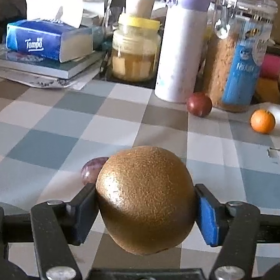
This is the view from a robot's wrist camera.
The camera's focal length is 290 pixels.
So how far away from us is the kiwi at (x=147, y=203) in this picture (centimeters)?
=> 12.1 centimeters
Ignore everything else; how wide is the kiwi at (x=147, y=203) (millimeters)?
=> 46 millimeters
